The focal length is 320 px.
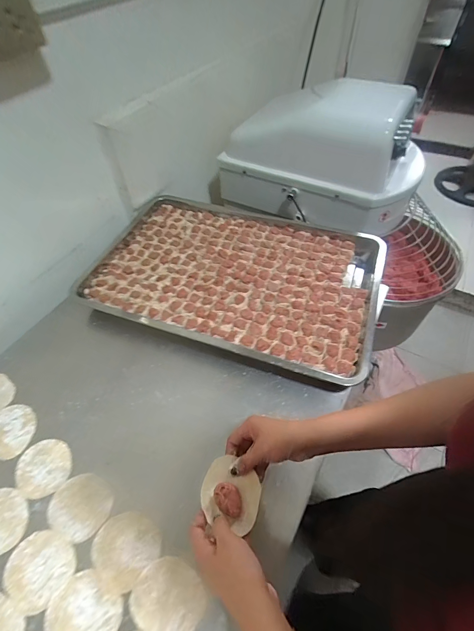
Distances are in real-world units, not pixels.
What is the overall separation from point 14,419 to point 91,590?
286 mm

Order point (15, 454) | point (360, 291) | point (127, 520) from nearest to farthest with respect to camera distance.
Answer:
point (127, 520) < point (15, 454) < point (360, 291)

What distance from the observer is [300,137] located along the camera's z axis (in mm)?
822

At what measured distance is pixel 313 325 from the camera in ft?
1.903

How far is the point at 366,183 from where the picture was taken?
0.957m

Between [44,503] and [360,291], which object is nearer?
[44,503]

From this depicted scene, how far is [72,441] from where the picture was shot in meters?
0.499

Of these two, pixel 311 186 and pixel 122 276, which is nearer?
pixel 122 276

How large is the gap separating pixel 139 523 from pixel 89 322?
0.358 m

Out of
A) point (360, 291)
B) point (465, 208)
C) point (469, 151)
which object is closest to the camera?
point (360, 291)

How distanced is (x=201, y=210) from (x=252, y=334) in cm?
39.7

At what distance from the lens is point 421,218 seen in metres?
1.031

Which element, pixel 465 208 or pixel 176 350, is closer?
pixel 176 350

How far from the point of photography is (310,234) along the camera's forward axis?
28.64 inches

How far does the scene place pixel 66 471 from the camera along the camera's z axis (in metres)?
0.470

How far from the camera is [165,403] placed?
534 millimetres

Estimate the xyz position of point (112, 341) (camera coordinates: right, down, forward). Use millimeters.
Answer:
(-236, 49, 598)

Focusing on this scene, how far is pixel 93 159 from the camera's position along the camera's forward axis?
67.4cm

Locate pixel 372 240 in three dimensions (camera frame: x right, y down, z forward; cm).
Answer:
(29.5, -16.5, 68.7)

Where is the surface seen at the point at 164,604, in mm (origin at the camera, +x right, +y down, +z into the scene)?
(-87, 347, 379)

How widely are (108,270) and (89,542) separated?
19.31 inches

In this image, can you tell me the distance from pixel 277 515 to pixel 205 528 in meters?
0.116

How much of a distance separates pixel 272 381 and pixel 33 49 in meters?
0.671
